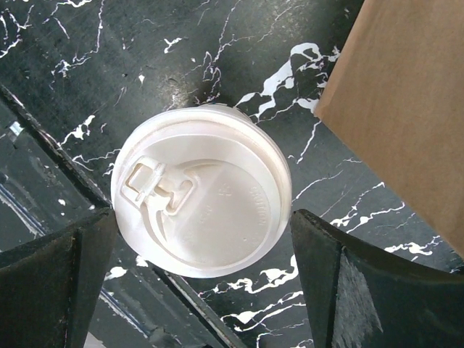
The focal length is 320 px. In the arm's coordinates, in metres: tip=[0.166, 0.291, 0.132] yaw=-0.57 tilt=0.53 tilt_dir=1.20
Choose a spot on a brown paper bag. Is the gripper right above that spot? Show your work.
Brown paper bag: at (421, 104)
Where the gripper would land: (201, 214)
Error right in the image ~ 0.081 m
Error up in the image ~ 0.054 m
Image right, in the arm's axes = (cos(yaw), sin(yaw)) = (cos(-0.57), sin(-0.57)) = (0.842, -0.540)
Image up, in the arm's axes = (-sin(yaw), cos(yaw)) = (0.540, 0.842)
Move = error right * image right + error up * image up = 0.081 * (0.842, -0.540) + 0.054 * (0.540, 0.842) = (0.097, 0.002) m
New position = tip + move = (0.166, 0.291) + (0.097, 0.002) = (0.263, 0.293) m
Distance to move = sqrt(0.097**2 + 0.002**2) = 0.097 m
Lined up (within 0.02 m)? 0.097 >= 0.02, so no
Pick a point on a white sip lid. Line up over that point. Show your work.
White sip lid: at (201, 184)
Where the gripper would land: (201, 214)
Error right in the image ~ -0.001 m
Error up in the image ~ 0.016 m
Image right, in the arm's axes = (cos(yaw), sin(yaw)) = (cos(-0.57), sin(-0.57)) = (0.842, -0.540)
Image up, in the arm's axes = (-sin(yaw), cos(yaw)) = (0.540, 0.842)
Move = error right * image right + error up * image up = -0.001 * (0.842, -0.540) + 0.016 * (0.540, 0.842) = (0.008, 0.014) m
New position = tip + move = (0.166, 0.291) + (0.008, 0.014) = (0.174, 0.305) m
Distance to move = sqrt(0.008**2 + 0.014**2) = 0.016 m
Lined up before moving (within 0.02 m)? 0.016 < 0.02, so yes
